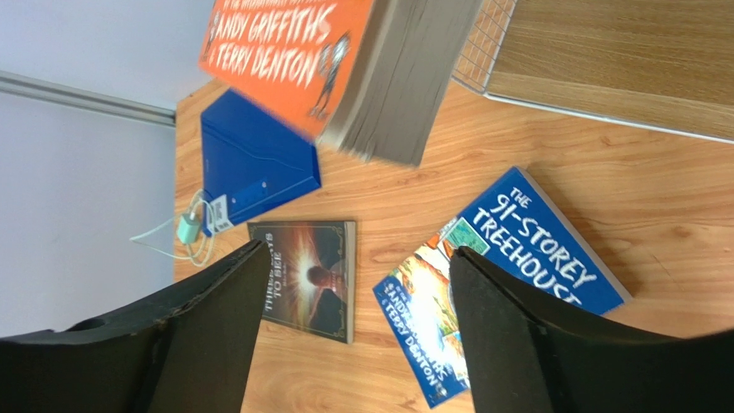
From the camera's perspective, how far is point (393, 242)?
1.484ft

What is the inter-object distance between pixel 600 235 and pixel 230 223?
545 mm

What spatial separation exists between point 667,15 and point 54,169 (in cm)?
93.9

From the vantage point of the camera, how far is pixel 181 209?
0.826 metres

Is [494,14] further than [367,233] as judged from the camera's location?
No

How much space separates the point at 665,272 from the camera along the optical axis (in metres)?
0.287

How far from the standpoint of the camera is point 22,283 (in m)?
0.706

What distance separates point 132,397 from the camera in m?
0.064

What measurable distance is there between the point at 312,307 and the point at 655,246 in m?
0.373

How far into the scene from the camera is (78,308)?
0.759 m

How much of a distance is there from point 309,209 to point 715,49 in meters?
0.432

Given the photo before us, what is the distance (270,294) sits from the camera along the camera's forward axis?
0.584 meters

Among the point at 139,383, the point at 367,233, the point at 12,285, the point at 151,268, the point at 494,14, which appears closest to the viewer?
the point at 139,383

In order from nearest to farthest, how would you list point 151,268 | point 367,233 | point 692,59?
point 692,59 → point 367,233 → point 151,268

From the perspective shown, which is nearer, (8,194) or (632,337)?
(632,337)

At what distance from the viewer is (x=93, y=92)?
2.621 feet

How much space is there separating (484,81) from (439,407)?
320 millimetres

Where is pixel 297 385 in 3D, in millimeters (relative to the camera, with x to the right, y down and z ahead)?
(-95, 243, 546)

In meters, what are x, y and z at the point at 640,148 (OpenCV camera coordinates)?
(0.203, -0.043, 0.302)

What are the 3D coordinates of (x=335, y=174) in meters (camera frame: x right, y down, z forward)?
(-0.040, -0.041, 0.521)

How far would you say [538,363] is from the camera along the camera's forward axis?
7.6 centimetres

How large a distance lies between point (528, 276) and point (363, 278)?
204 millimetres

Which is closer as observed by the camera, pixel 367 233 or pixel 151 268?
pixel 367 233
